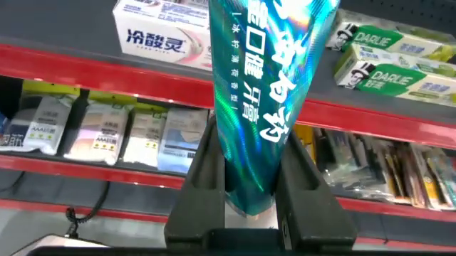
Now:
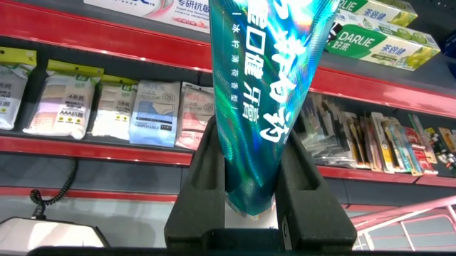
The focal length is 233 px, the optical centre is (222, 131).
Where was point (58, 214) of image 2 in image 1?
[89, 233]
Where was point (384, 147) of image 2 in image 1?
[427, 180]
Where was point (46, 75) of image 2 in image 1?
[87, 103]
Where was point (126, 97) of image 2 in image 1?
[156, 125]
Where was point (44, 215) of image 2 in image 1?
[76, 233]
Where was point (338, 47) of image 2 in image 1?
[371, 85]
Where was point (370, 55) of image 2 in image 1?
[407, 92]
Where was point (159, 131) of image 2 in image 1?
[186, 159]
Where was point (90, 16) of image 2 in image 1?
[127, 65]
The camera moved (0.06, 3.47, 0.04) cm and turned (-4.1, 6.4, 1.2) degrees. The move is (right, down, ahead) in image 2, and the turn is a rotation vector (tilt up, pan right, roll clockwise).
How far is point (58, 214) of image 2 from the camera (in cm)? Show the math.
Same point in image 1: (89, 233)
Lens distortion: small
Without the rotation = (89, 233) rotated by (4.1, -6.4, -1.2) degrees = (59, 223)
Disparity in y = 223 − 214 = 9 px, too small to triangulate
Estimated depth ≈ 92.8 cm
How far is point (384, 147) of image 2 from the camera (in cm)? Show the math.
Same point in image 1: (427, 180)
Lens distortion: small
Without the rotation = (427, 180) rotated by (4.1, -6.4, -1.2) degrees = (384, 156)
Disparity in y = 156 − 147 = 9 px, too small to triangulate
Estimated depth ≈ 86.3 cm
